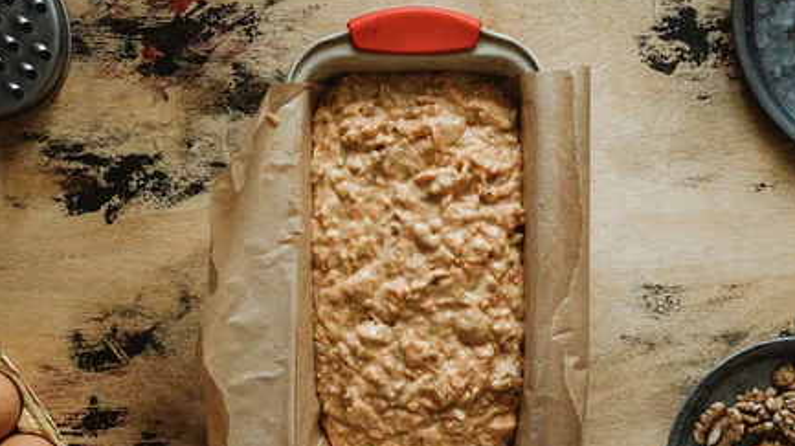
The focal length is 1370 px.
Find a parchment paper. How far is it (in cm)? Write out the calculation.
Pixel: (283, 289)
Endpoints: (202, 325), (588, 245)
Size in pixels = √((588 − 202)² + (325 − 245)²) = 394 px
Actual size ≈ 21.7 cm
Distance = focal length × actual size ÷ size in pixels = 1370 × 21.7 ÷ 394 = 75.5 cm
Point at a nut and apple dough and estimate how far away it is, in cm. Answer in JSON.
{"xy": [419, 268], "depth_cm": 76.5}
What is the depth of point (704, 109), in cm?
84.8
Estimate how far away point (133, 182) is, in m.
0.851
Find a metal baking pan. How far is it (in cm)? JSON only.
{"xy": [412, 55], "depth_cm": 76.2}
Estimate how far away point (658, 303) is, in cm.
85.1
